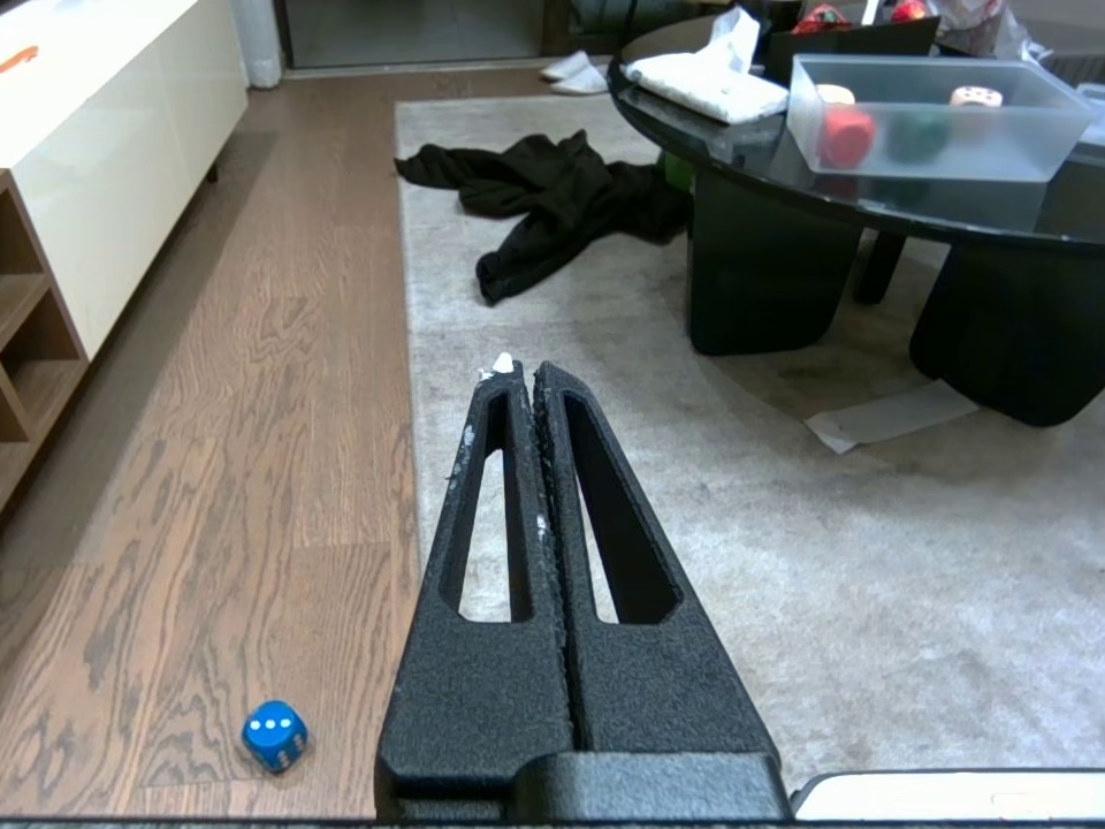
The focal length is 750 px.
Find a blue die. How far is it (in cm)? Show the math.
Location: (275, 735)
Edge pixels: (252, 711), (300, 759)
Apparent size = √((300 - 252)² + (759 - 711)²) = 68 px
Real size ≈ 6.9 cm
Distance = focal length · real size / apparent size = 750 · 6.9 / 68 = 76.1 cm
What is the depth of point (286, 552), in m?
0.957
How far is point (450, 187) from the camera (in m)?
1.771
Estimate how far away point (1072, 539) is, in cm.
94.0
